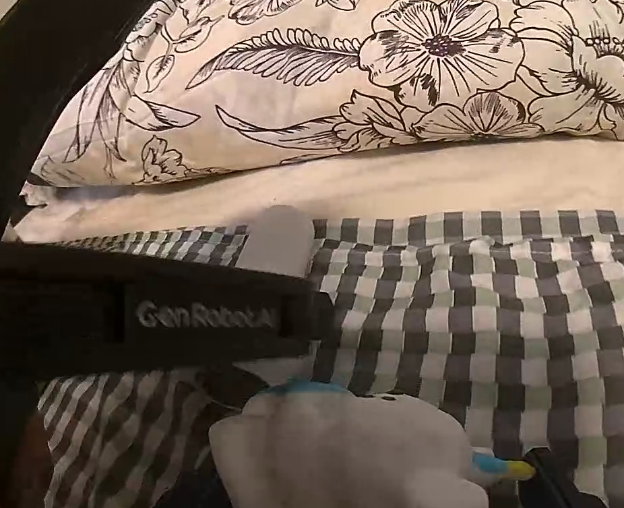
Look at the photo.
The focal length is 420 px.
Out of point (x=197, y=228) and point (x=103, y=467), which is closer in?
point (x=103, y=467)
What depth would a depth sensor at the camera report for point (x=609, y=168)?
~20.7 centimeters
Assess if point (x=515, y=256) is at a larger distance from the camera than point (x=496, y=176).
no
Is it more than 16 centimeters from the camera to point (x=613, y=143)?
yes
